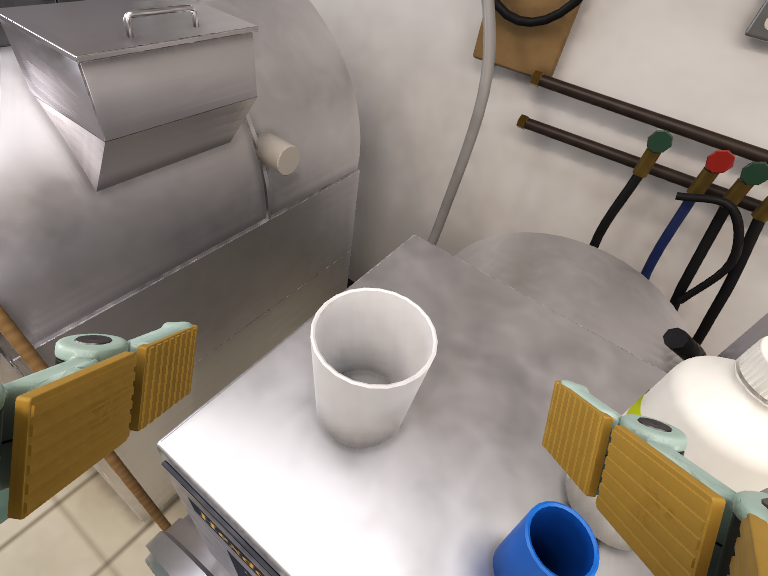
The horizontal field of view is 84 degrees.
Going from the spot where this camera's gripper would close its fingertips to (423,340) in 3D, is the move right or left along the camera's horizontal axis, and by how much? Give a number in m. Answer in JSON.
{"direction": "right", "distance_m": 0.035}

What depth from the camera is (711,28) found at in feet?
3.286

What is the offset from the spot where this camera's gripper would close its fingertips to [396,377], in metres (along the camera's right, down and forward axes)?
(0.016, 0.033, 0.183)

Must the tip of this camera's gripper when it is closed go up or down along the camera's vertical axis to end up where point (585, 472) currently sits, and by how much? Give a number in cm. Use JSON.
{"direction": "down", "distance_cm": 2.5}

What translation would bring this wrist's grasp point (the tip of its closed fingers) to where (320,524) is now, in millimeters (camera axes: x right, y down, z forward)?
(-40, 121, 107)

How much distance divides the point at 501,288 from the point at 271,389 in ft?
0.934

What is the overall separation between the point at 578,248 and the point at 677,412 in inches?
33.49

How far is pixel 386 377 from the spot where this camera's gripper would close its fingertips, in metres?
0.198

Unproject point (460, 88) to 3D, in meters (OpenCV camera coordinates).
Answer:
(0.256, -0.667, 1.429)

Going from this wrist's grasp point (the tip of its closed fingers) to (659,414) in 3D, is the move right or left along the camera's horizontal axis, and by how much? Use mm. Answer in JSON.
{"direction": "right", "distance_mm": 166}

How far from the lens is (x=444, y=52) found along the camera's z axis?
4.588 ft

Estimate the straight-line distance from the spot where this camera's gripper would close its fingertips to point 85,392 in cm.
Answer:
11.0

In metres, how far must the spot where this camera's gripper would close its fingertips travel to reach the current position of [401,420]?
0.158

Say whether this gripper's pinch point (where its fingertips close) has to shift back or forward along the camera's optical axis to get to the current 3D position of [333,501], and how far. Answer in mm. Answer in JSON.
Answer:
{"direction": "forward", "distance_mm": 118}

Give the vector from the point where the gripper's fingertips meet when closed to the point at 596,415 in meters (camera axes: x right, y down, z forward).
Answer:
(0.085, 0.002, -0.032)

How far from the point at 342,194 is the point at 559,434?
1.353 meters

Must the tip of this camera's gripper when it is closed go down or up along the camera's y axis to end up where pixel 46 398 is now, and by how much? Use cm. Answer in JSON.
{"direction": "up", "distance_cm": 1.8}

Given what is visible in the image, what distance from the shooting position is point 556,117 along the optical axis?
4.267ft

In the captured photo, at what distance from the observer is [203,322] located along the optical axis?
1.207 m

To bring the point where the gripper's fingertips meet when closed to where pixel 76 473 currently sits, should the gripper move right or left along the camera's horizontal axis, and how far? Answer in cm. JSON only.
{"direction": "left", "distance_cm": 8.4}
